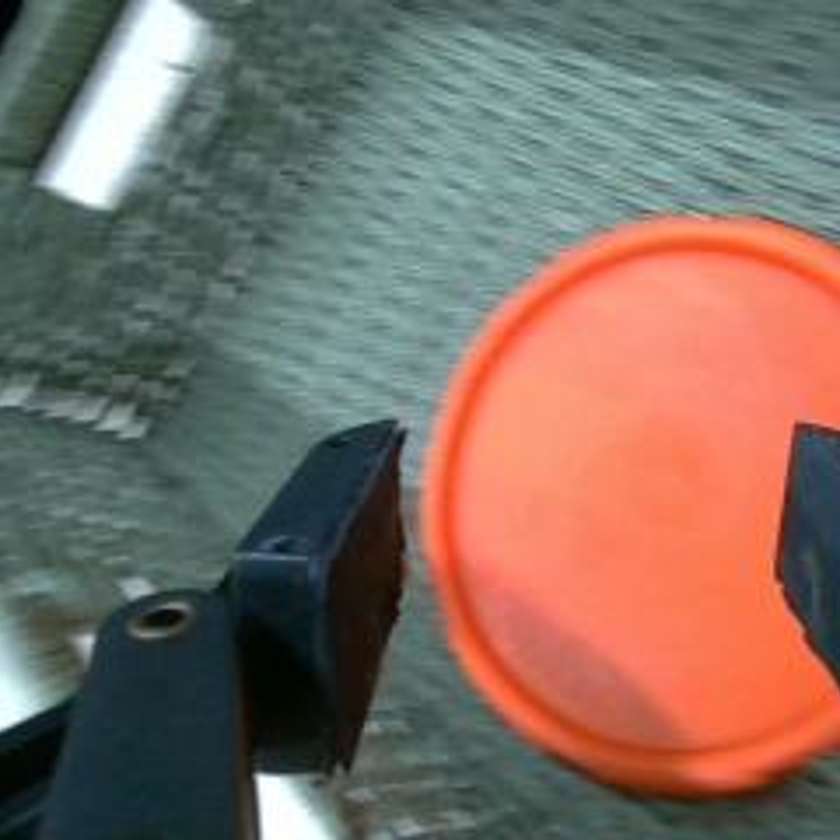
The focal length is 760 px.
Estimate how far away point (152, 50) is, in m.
0.28
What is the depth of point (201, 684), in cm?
5.8
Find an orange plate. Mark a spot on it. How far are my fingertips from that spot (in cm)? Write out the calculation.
Where the fingertips would meet: pixel (577, 464), depth: about 11.2 cm
Orange plate: pixel (701, 330), depth: about 21.1 cm
Forward = object depth - fingertip depth = 21.1 - 11.2 = 9.9 cm
Right of the fingertips: about 4.2 cm
Down from the fingertips: about -3.1 cm
Distance = sqrt(forward^2 + right^2 + down^2) = sqrt(9.9^2 + 4.2^2 + (-3.1)^2) = 11.2 cm
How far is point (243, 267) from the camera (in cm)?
33.4
